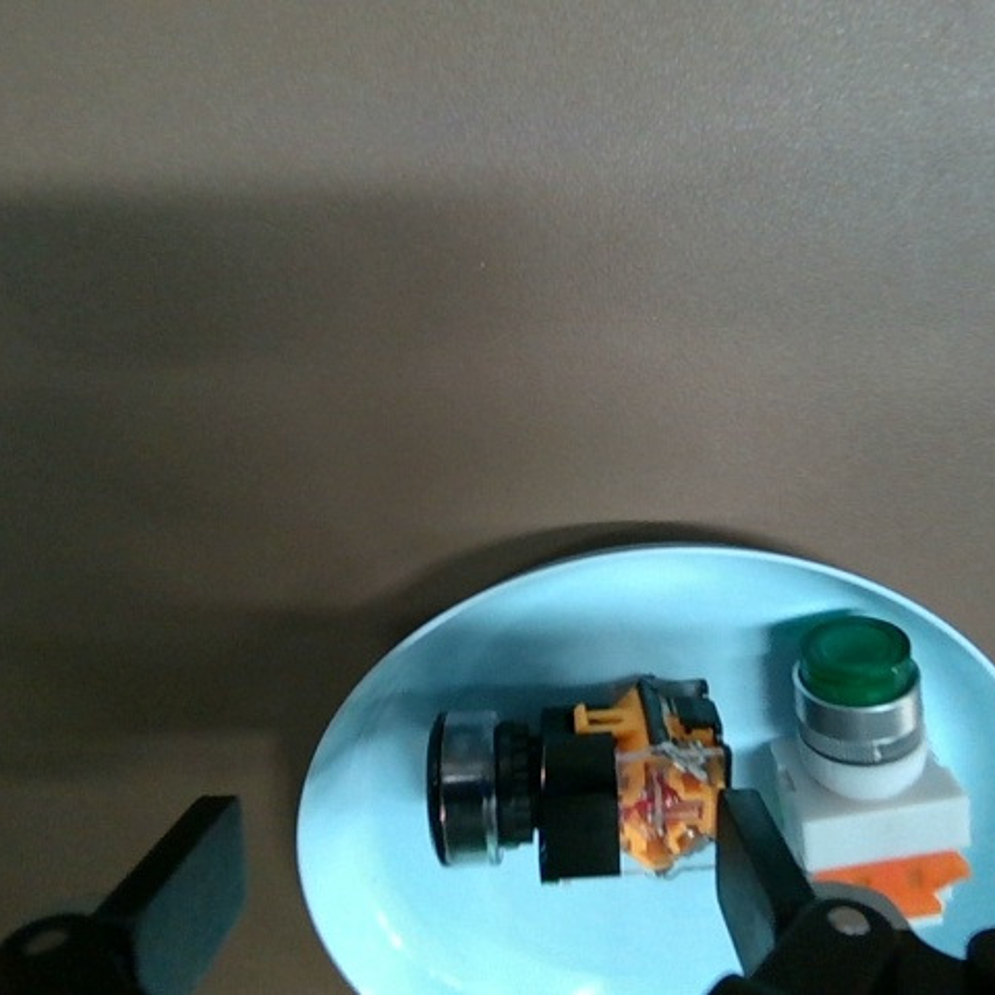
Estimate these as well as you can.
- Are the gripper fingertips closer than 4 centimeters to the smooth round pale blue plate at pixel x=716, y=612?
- no
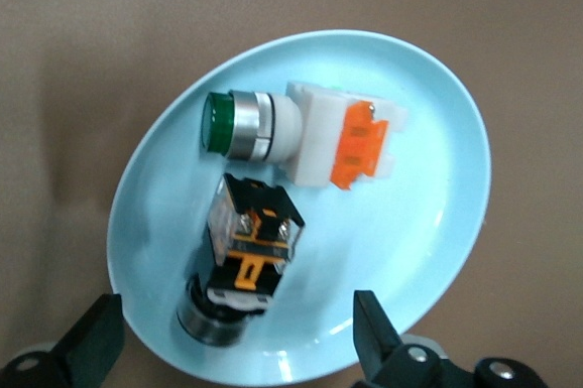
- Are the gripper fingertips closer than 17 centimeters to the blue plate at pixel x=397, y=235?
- yes
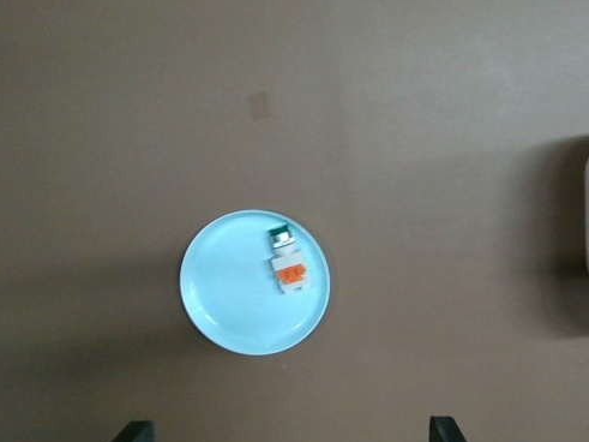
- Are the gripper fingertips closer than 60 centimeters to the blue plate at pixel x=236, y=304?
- yes
